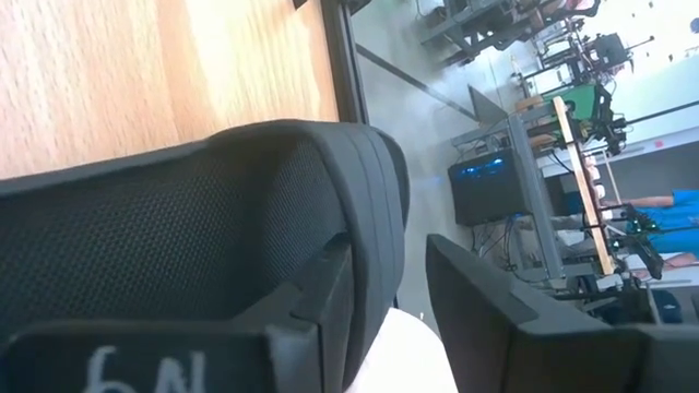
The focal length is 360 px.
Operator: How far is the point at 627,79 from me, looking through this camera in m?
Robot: 3.47 metres
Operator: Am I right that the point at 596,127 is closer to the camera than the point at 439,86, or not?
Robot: yes
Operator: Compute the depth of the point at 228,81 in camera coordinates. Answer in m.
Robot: 0.18 metres
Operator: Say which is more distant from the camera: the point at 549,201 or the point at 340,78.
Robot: the point at 549,201
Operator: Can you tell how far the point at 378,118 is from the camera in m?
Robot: 2.00 metres
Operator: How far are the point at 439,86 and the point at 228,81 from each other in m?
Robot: 2.96 metres
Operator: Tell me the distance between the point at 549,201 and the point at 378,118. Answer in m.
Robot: 1.23 metres
